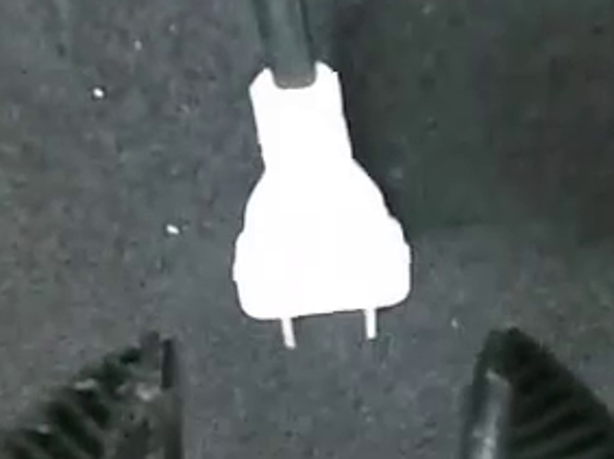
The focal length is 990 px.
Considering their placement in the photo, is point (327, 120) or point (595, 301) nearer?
point (327, 120)

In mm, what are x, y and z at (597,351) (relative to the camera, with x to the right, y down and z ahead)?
(45, 19, 156)

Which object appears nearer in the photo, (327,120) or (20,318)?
(327,120)

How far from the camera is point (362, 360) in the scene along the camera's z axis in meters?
0.157

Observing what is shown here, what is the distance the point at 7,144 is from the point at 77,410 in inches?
1.71

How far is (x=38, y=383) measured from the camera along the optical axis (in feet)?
0.527

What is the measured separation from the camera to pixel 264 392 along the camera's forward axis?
0.530 feet

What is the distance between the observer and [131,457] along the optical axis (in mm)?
110

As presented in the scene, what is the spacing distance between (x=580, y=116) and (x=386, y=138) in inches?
1.00

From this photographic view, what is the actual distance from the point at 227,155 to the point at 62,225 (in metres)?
0.027

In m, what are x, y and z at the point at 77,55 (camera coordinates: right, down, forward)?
(-0.030, -0.023, 0.128)

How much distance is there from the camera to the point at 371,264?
134mm

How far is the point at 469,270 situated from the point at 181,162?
0.149 feet

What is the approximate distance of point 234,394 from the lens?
0.531ft

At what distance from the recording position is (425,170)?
5.43 inches

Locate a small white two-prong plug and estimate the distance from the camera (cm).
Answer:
[318,236], 13.1 cm

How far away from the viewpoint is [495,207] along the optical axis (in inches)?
5.57
